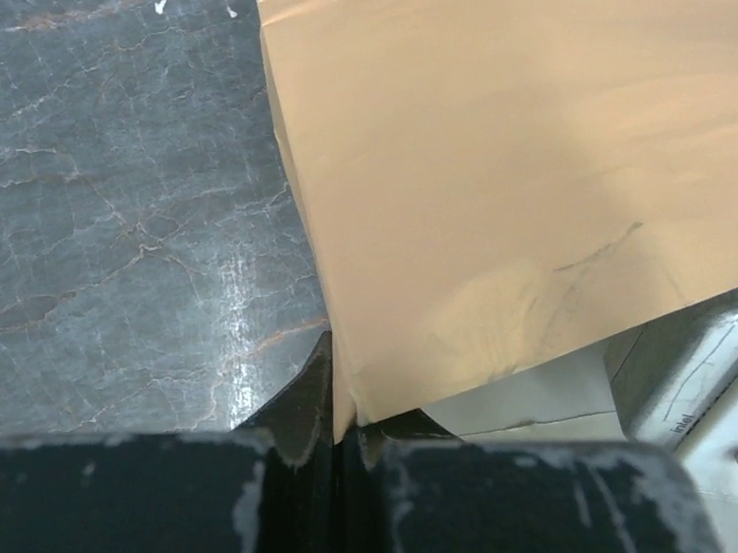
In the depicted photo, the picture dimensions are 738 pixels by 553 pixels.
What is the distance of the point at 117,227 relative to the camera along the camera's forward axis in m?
0.328

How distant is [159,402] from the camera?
0.335 metres

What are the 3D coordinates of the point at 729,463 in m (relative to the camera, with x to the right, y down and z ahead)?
(0.071, 0.037, 0.101)

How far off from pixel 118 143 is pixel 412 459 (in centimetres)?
35.5

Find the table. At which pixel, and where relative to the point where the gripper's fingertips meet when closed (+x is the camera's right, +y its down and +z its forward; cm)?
(82, 230), offset (-18.4, -5.0, 17.6)

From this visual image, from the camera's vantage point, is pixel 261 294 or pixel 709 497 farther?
pixel 261 294

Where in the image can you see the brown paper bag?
(543, 173)

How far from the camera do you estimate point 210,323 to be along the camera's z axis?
0.338 m

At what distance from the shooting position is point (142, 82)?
327mm

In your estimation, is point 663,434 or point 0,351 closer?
point 663,434

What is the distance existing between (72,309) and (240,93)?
0.185m

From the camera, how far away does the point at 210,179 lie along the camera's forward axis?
33.5 cm

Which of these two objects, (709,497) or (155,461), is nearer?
(155,461)

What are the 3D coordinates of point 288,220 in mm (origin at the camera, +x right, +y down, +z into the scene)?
(-56, -38, 342)

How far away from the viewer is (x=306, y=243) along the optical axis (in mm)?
344

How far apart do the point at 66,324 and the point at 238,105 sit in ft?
0.618

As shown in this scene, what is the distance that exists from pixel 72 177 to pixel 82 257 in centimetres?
5.4

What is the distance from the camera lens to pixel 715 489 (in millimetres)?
104

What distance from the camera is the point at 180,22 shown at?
329 mm
